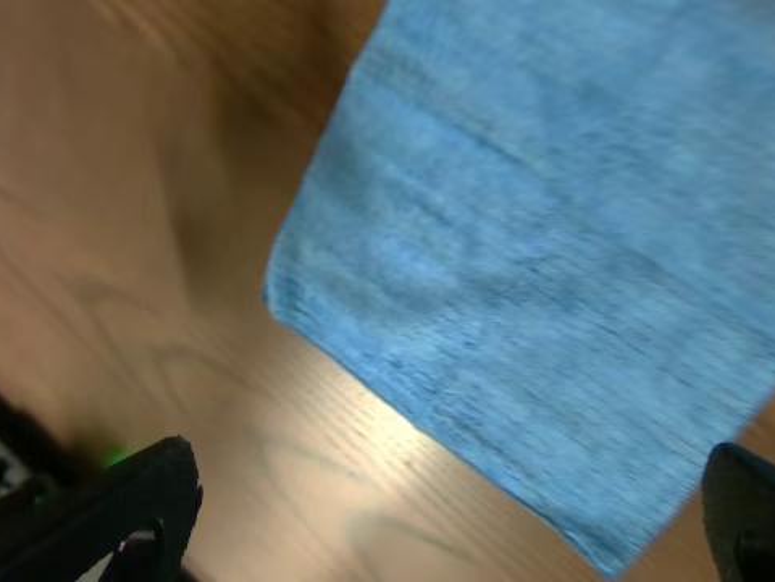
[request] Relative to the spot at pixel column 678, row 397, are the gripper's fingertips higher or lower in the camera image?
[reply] Lower.
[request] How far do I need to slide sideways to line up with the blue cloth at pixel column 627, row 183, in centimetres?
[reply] Right: 10 centimetres.
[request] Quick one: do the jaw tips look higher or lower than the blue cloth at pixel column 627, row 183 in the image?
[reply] Lower.
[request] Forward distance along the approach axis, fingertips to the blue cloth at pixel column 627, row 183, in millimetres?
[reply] ~209 millimetres.
